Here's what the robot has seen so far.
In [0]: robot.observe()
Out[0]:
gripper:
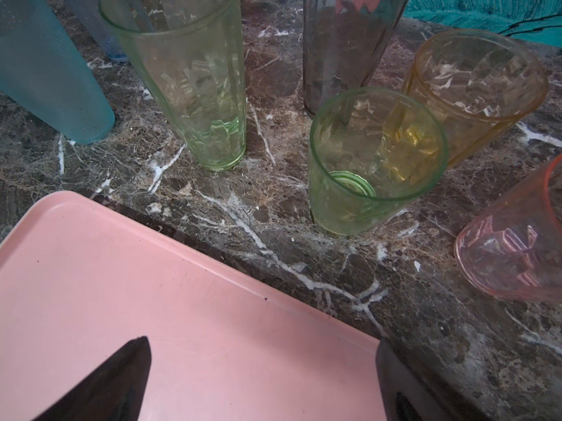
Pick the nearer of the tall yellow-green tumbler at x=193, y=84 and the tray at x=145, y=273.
the tall yellow-green tumbler
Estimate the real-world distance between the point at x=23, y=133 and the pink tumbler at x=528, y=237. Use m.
0.49 m
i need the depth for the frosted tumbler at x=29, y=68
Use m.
0.18 m
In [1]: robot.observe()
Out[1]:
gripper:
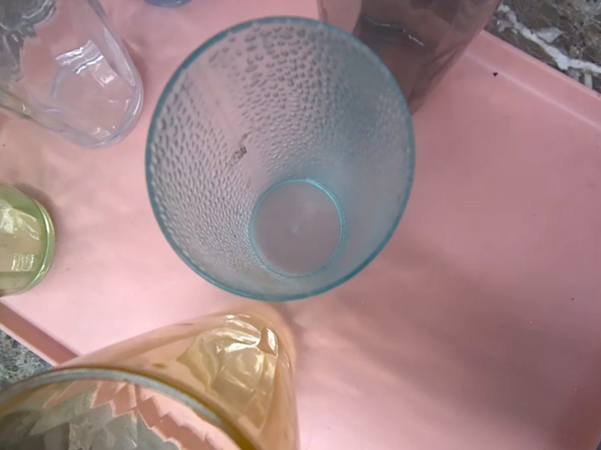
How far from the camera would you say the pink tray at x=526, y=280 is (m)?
0.22 m
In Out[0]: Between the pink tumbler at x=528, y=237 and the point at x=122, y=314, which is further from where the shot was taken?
the point at x=122, y=314
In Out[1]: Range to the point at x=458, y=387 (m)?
0.21 m
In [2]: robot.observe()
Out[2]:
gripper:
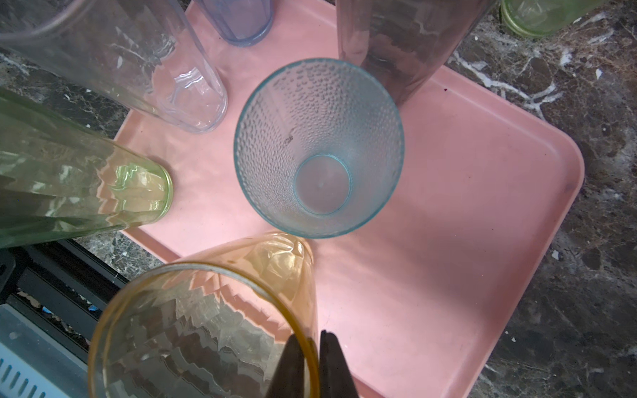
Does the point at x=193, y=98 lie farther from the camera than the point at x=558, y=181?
no
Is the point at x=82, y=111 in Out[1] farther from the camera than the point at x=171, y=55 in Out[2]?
yes
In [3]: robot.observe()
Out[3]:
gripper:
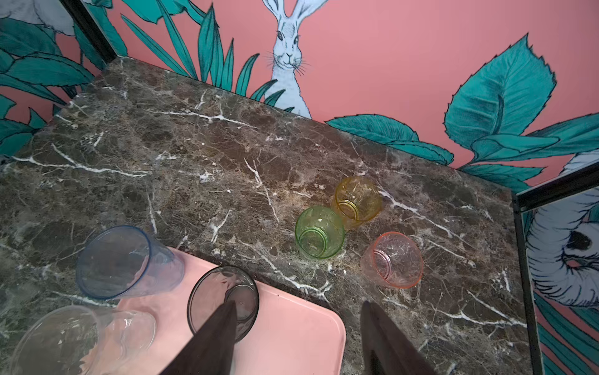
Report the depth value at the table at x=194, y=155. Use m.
0.49 m
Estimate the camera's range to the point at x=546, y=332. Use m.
0.43 m
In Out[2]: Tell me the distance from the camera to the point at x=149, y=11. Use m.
0.12 m
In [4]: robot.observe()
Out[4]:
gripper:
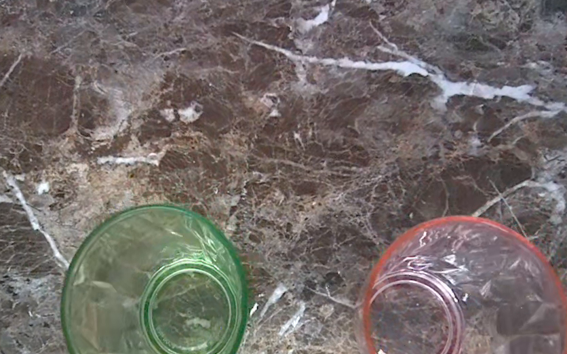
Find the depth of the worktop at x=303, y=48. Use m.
0.33 m
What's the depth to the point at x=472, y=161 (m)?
0.31 m
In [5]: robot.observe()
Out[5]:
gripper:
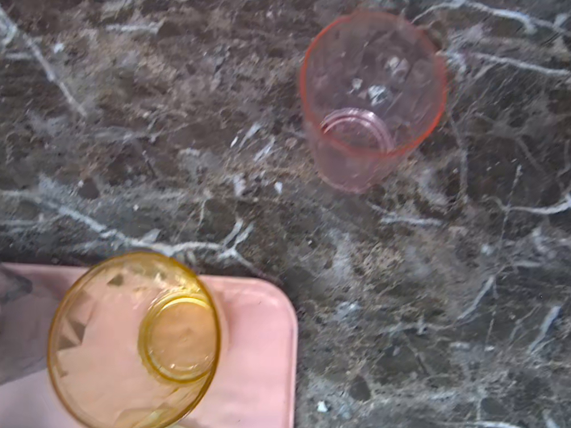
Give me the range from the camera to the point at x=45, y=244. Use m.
0.30 m
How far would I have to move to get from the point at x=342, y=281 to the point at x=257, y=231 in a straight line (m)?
0.07 m
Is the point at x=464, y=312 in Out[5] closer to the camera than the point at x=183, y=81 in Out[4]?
yes
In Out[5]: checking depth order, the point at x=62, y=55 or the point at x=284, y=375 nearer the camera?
the point at x=284, y=375
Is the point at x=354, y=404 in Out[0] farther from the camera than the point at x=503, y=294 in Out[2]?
no
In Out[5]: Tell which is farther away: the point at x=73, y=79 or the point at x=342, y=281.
the point at x=73, y=79
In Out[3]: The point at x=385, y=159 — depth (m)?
0.53 m
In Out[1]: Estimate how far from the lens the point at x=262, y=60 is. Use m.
0.14 m
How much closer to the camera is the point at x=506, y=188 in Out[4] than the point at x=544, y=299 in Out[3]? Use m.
0.15 m
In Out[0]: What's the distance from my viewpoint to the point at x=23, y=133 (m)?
0.27 m
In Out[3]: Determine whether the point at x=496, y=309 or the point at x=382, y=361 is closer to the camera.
the point at x=382, y=361
